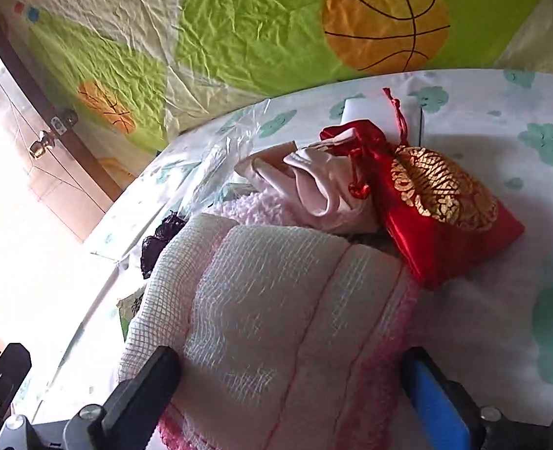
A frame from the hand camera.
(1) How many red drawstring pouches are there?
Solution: There is one red drawstring pouch.
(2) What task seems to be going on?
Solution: The gripper seems to be picking up or placing a folded cloth.
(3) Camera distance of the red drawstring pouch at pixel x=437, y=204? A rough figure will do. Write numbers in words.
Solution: four inches
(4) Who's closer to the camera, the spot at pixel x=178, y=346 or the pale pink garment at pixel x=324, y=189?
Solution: the spot at pixel x=178, y=346
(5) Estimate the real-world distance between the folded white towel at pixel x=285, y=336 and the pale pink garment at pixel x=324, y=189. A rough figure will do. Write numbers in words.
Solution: three inches
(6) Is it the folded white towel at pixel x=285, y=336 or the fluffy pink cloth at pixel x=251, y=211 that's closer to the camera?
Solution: the folded white towel
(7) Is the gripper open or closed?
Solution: Open, around a cloth
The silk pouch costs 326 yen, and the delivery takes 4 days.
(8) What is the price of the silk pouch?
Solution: 326 yen
